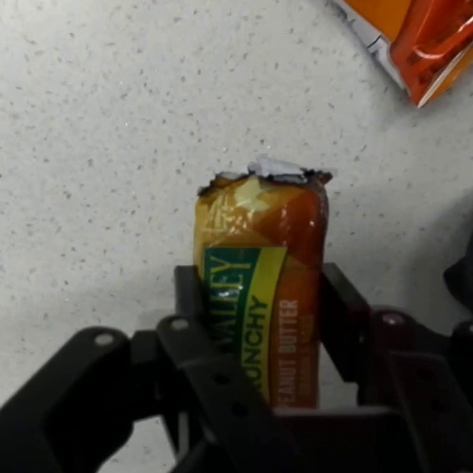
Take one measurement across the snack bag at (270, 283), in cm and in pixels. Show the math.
Actual size ≈ 3.5 cm
Edges: (201, 279), (317, 286)
Size in pixels = √((317 − 201)² + (286 − 279)²) = 116 px
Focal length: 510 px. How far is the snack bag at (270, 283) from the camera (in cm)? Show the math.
Depth = focal length × actual size ÷ size in pixels = 510 × 3.5 ÷ 116 = 15.4 cm
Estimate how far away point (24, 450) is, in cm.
8.7
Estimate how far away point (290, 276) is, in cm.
15.4
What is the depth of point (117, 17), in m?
0.249
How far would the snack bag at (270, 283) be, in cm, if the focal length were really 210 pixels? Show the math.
Depth = focal length × actual size ÷ size in pixels = 210 × 3.5 ÷ 116 = 6.3 cm
